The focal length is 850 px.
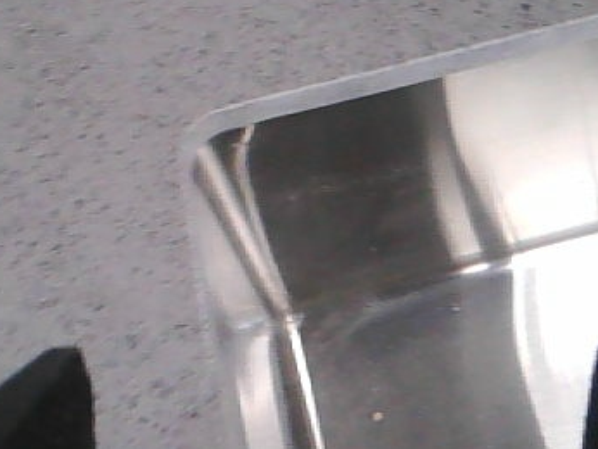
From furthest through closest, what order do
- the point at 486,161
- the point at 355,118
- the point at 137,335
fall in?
the point at 486,161
the point at 355,118
the point at 137,335

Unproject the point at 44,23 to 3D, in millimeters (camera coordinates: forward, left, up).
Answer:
(366, 108, 86)

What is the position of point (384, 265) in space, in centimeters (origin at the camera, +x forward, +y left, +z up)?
(45.8, -4.6, -2.2)

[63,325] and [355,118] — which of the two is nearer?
[63,325]

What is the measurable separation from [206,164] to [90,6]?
10.5cm

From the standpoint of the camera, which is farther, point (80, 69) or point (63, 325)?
point (80, 69)

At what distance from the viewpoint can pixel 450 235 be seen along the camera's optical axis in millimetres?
453

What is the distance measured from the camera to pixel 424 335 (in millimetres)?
472

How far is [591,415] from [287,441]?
0.329 meters

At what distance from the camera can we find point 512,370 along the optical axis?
461 mm

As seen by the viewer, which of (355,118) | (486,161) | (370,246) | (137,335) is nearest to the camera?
(137,335)

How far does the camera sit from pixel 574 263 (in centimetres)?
49.1

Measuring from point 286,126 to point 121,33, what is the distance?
0.282 ft

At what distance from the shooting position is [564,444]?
44.1 centimetres

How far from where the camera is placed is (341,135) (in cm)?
34.6

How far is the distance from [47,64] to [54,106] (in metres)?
0.023

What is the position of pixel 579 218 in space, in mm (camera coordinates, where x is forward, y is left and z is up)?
(475, -159, 3)

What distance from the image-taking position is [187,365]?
0.937 feet

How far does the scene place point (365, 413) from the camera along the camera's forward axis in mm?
451

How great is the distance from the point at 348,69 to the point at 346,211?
97 mm

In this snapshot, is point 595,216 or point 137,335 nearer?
point 137,335

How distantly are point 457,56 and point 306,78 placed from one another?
59mm

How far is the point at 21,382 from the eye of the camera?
4.19 inches
